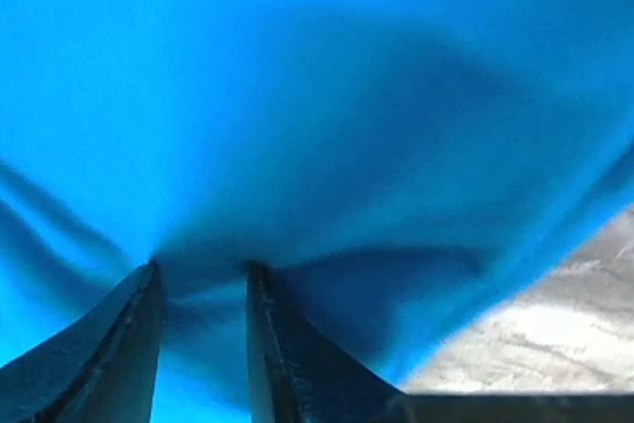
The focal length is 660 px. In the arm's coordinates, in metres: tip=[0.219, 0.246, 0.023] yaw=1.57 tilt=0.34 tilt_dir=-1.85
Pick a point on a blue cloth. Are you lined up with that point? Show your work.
Blue cloth: at (369, 47)
Going straight down, the gripper lands at: (200, 281)
Error right in the picture ≈ 0.029 m
Error up in the picture ≈ 0.069 m
Picture right, in the arm's axes = (cos(yaw), sin(yaw)) = (cos(1.57), sin(1.57)) = (0.001, 1.000)
Picture up, in the arm's axes = (-sin(yaw), cos(yaw)) = (-1.000, 0.001)
Move = error right · picture right + error up · picture up = 0.029 · (0.001, 1.000) + 0.069 · (-1.000, 0.001) = (-0.069, 0.029) m
Goal = tip + move = (0.219, 0.246) + (-0.069, 0.029) = (0.150, 0.275) m
Length of the move = √((-0.069)² + 0.029²) = 0.075 m
Lined up (within 0.02 m)? 0.075 ≥ 0.02, so no
